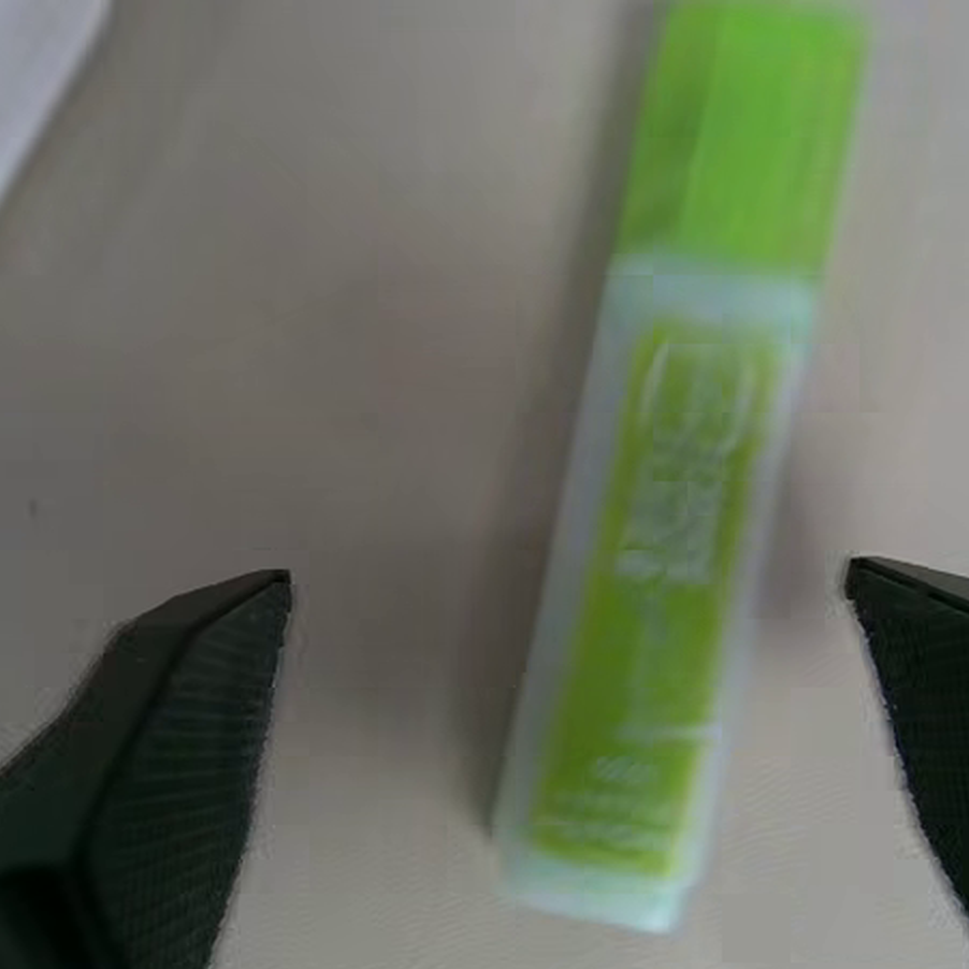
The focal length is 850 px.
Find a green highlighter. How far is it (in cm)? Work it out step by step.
Location: (637, 667)
Opposite edges: (577, 438), (777, 480)
Size in the image = sqrt((777 - 577)**2 + (480 - 438)**2) = 204 px
True size ~ 2.5 cm
Distance = focal length * true size / size in the image = 850 * 2.5 / 204 = 10.4 cm
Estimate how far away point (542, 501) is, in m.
0.115
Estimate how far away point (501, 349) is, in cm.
11.4
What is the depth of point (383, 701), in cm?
11.2
